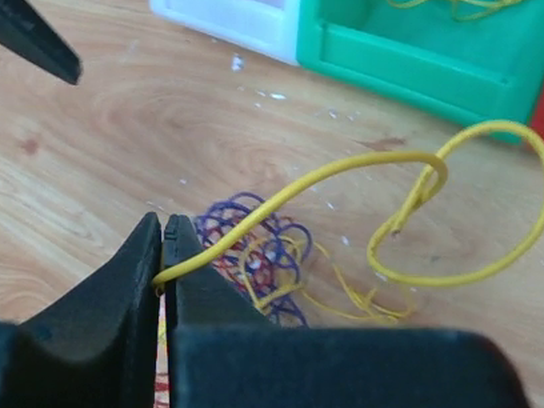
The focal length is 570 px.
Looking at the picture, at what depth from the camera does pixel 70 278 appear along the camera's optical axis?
36.4cm

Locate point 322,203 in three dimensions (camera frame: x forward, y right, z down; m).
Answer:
(0.322, 0.026, -0.001)

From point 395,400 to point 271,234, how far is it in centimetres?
29.0

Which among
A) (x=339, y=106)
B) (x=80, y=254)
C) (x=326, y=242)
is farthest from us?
(x=80, y=254)

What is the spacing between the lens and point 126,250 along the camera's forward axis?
11.6cm

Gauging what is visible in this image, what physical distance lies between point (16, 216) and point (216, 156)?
16.2cm

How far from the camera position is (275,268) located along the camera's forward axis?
0.32 m

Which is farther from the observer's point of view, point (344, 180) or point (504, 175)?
point (344, 180)

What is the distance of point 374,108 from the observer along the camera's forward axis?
0.33m

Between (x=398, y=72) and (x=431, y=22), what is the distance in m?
0.06

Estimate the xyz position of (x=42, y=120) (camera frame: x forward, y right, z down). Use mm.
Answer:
(420, -178, -64)

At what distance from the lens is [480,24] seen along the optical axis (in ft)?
1.05

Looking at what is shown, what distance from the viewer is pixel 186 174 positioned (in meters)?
0.36

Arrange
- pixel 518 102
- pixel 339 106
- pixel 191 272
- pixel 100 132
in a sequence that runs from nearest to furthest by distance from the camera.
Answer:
pixel 191 272
pixel 518 102
pixel 339 106
pixel 100 132

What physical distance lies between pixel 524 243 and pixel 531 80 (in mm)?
72

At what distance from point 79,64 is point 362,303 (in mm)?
193

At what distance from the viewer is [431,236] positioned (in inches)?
11.68

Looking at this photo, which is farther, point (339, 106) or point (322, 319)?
point (339, 106)

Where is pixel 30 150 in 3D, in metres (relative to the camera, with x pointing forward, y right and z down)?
(0.415, -0.185, -0.041)

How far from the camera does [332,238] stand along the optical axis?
313mm

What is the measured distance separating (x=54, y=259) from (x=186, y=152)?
0.12 m

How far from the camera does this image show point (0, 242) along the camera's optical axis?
0.40 m

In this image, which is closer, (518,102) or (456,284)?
(518,102)
